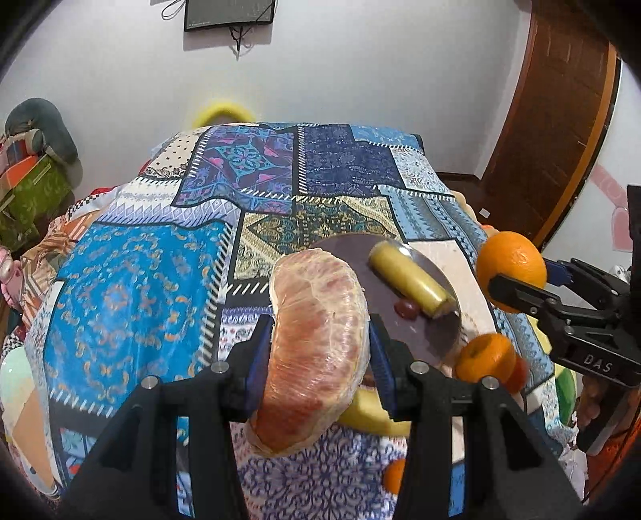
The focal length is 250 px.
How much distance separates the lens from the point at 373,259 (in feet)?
0.930

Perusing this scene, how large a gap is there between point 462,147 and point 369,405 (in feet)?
6.875

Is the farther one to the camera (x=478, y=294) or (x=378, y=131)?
(x=378, y=131)

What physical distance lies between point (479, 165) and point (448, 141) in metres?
0.552

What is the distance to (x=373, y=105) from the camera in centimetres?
120.2

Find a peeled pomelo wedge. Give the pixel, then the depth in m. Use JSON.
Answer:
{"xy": [317, 344], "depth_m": 0.095}

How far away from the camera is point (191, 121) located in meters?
0.959

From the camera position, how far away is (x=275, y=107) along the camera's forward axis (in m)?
1.065

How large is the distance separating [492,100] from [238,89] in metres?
1.867

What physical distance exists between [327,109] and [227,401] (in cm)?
138.1

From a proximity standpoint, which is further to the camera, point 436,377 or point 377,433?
point 377,433

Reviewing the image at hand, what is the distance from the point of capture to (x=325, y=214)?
37.2cm

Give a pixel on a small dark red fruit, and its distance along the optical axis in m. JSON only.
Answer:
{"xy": [407, 308], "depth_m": 0.247}

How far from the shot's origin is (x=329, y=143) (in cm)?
50.1

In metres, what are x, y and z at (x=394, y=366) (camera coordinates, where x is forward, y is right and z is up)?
(0.078, 0.025, -0.038)

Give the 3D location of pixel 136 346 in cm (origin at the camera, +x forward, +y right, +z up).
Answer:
(17.2, -17.4, -8.4)

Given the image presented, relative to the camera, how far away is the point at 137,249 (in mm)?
237

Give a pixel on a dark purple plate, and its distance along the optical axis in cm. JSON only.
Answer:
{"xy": [425, 332], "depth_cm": 24.0}

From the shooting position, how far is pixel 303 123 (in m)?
0.547

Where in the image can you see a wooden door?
(553, 132)

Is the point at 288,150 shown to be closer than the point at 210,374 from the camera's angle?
No
